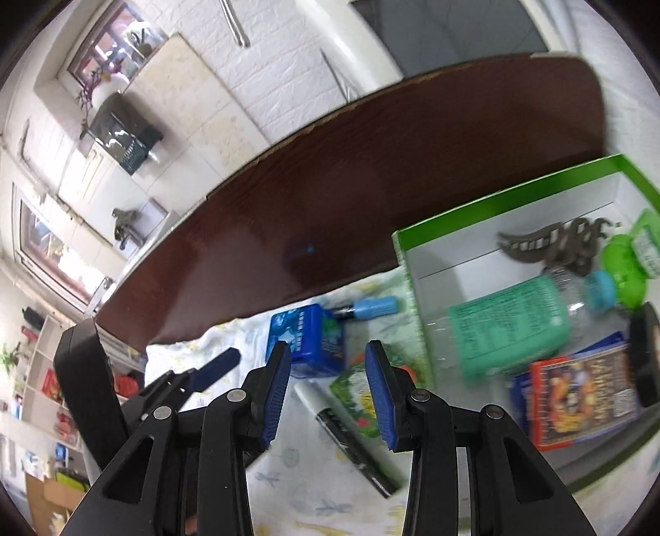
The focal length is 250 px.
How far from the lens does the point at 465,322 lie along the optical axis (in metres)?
0.137

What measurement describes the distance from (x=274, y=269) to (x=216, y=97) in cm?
57.5

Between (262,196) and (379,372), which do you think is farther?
(262,196)

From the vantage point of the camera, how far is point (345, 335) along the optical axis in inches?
9.98

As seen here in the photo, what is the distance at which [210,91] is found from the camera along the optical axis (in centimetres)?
47.7

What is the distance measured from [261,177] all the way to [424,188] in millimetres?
133

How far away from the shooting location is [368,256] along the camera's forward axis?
0.265 meters

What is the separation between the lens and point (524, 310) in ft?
0.388

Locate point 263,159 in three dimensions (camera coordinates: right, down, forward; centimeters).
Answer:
(-4.8, -9.2, 16.9)

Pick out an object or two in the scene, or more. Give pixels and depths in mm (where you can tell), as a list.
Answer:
- lime-green round container [623,264]
- black tape roll [646,351]
- green-labelled bottle [520,326]: 116 mm

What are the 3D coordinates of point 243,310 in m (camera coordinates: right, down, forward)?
(-0.116, 0.036, 0.334)

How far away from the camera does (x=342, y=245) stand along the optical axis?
0.829 ft

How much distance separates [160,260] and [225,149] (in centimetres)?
52.2

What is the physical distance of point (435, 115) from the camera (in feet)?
0.452

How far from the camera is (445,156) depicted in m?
0.166

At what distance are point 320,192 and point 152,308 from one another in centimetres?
30.9

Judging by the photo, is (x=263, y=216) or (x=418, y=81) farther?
(x=263, y=216)
